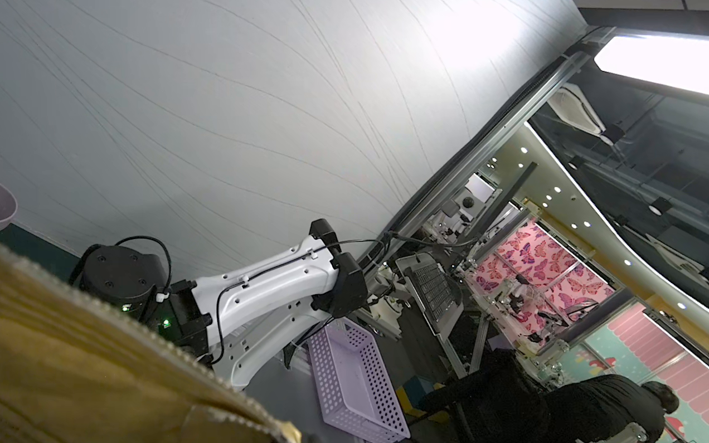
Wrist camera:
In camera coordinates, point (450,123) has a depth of 80.4 cm.
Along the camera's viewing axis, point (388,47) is 70.3 cm out.
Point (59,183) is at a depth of 65.0 cm.
